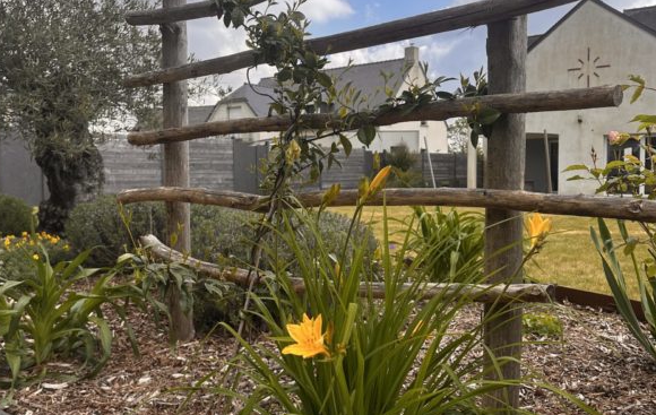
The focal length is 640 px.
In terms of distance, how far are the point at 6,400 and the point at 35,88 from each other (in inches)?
199

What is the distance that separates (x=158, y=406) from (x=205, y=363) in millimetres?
507

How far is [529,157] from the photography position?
742 inches

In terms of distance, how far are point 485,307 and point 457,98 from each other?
2.60ft

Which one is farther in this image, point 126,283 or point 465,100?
point 126,283

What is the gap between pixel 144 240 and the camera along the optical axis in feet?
11.8

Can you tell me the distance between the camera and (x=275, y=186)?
2563 millimetres

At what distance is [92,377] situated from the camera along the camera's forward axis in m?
2.82

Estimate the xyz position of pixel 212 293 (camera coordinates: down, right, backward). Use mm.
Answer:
(390, -526, -2923)

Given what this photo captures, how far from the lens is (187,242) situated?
11.8 ft

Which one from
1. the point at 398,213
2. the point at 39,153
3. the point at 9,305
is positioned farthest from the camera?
the point at 398,213

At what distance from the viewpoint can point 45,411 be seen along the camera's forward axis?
8.17ft

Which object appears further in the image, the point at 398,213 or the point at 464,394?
the point at 398,213

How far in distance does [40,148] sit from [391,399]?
648 centimetres

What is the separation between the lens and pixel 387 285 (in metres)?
1.72

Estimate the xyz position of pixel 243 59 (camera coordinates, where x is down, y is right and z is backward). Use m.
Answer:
(-0.72, -0.41, -3.12)

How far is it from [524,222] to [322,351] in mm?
1330

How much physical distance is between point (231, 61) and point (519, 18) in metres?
1.52

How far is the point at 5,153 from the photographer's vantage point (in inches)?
483

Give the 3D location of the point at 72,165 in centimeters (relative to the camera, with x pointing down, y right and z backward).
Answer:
(-52, -317, -800)

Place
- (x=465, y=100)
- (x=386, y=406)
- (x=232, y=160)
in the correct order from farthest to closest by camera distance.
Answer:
(x=232, y=160), (x=465, y=100), (x=386, y=406)

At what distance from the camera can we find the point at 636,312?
365cm
